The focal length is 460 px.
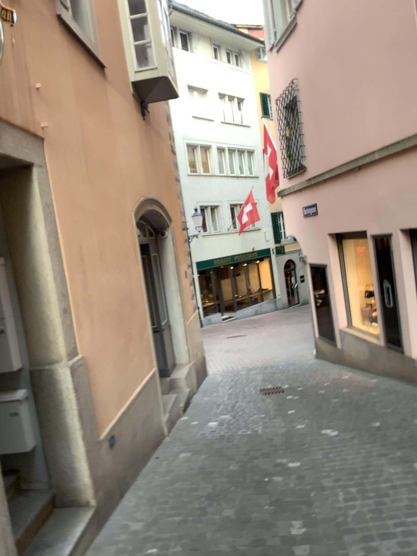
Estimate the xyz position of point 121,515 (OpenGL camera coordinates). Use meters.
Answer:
(-0.66, -1.79, -3.43)

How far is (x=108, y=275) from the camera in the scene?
4.19 m

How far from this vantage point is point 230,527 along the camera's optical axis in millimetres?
3041

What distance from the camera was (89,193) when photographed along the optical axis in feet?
13.0

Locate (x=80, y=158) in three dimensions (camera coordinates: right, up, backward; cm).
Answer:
(-109, 100, -388)

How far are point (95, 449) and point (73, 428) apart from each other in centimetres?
35

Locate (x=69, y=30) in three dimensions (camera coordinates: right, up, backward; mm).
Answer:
(-1234, 2171, -4035)

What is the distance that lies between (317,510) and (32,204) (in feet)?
9.39

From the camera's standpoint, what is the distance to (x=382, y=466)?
3742 mm

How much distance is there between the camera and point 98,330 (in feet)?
12.4

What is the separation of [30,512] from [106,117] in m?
3.66

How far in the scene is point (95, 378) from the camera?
367 cm

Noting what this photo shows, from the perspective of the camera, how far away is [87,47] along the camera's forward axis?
4465 millimetres

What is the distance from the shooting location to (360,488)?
3.41 meters

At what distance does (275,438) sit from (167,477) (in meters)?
1.28

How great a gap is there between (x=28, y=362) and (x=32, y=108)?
1757 millimetres

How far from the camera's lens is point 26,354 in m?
3.27
